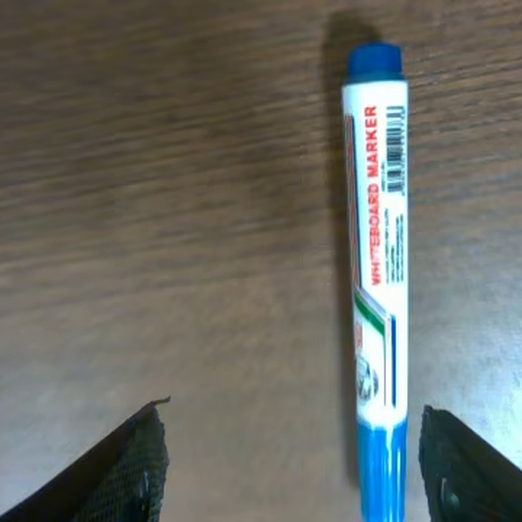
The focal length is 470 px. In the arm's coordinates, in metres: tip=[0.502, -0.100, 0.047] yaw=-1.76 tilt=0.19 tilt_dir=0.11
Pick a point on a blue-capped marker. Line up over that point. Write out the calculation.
Blue-capped marker: at (376, 100)
Where the gripper would land: (306, 332)
Error right in the picture ~ 0.016 m
Error up in the picture ~ 0.066 m
Picture right, in the arm's axes = (cos(yaw), sin(yaw)) = (cos(-1.76), sin(-1.76)) = (-0.188, -0.982)
Picture up, in the arm's axes = (-sin(yaw), cos(yaw)) = (0.982, -0.188)
Move = error right * picture right + error up * picture up = 0.016 * (-0.188, -0.982) + 0.066 * (0.982, -0.188) = (0.062, -0.028) m
Goal = tip + move = (0.502, -0.100) + (0.062, -0.028) = (0.564, -0.128) m
Distance to move = sqrt(0.062**2 + (-0.028)**2) = 0.068 m
Lined up before the move (within 0.02 m)? 0.068 >= 0.02, so no
